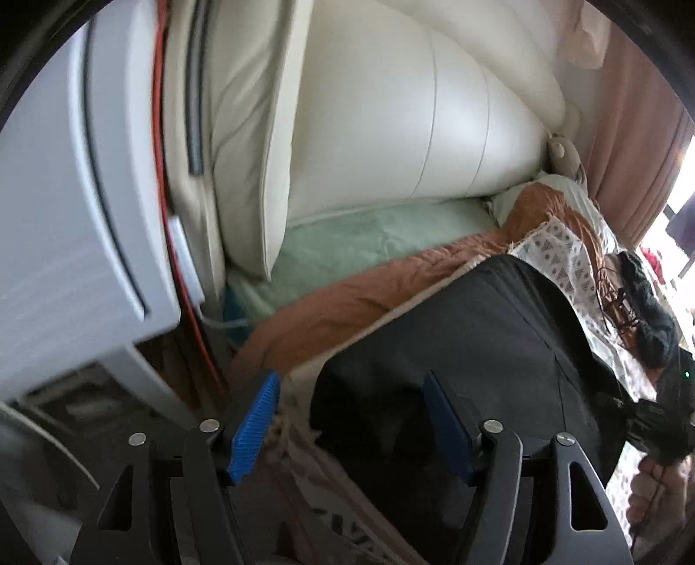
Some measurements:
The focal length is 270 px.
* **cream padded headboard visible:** yes
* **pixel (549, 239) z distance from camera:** 55.9 cm
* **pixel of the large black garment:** (469, 348)
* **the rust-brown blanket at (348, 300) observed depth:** 33.2 cm
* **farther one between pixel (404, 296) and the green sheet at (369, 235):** the green sheet at (369, 235)
